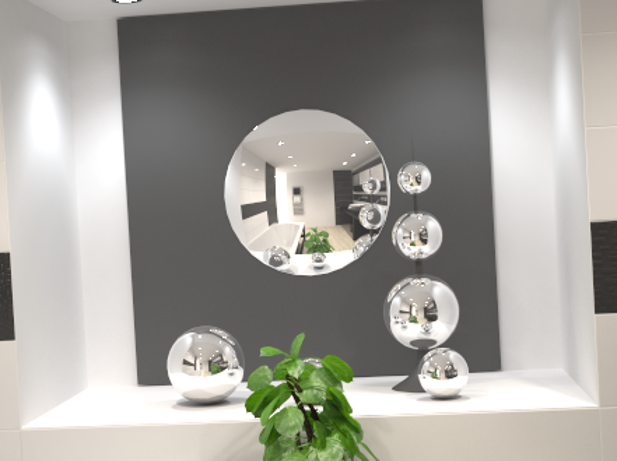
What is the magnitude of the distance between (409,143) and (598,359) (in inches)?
47.6

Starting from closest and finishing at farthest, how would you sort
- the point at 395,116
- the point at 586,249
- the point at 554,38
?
the point at 586,249
the point at 554,38
the point at 395,116

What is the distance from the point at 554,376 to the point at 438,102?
1.07m

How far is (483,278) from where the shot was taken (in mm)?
4573

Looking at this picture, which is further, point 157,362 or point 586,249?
point 157,362

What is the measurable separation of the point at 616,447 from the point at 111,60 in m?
2.31

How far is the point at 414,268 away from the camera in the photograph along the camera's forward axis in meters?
4.59

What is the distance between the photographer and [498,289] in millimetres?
4594

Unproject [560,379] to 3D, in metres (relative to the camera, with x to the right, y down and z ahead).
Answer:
(0.87, 0.52, 4.32)

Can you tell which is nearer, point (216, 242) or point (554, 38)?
point (554, 38)

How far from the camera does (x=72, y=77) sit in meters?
4.69

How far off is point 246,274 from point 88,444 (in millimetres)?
1033

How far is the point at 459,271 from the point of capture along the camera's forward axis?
4.58 meters

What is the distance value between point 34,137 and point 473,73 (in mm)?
1600

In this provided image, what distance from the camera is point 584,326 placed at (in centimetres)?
396

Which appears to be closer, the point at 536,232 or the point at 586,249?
the point at 586,249

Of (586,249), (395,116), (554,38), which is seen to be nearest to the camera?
(586,249)

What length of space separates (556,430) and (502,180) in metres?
1.15

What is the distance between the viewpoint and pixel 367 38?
15.0 feet

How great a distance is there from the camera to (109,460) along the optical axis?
3.86 metres

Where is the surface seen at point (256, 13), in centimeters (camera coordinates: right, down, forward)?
(-19, -81, 461)

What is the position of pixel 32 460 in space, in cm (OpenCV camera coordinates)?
(-87, 72, 387)

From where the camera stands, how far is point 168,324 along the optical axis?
4.66m
